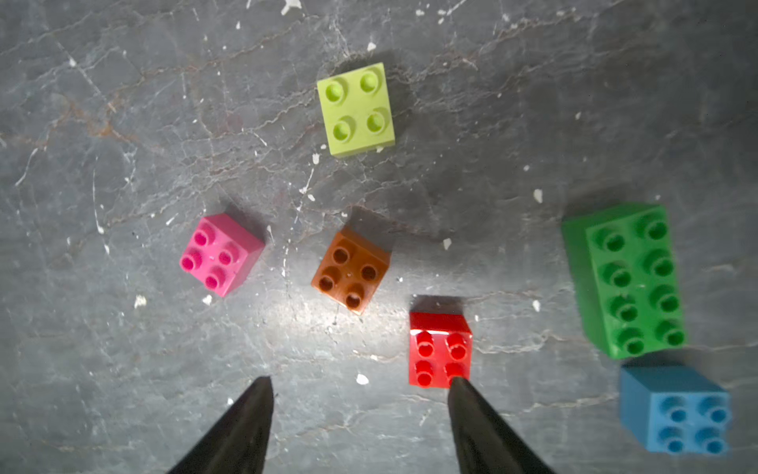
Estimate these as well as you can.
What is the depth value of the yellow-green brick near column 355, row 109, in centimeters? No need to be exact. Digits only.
12
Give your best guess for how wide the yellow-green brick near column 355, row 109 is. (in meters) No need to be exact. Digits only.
0.03
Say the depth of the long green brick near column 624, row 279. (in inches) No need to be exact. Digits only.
5
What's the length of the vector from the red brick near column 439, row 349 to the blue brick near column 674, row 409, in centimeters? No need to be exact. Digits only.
11
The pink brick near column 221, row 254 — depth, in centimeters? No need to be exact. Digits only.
14
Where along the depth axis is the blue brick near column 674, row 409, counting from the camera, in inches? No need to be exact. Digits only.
5
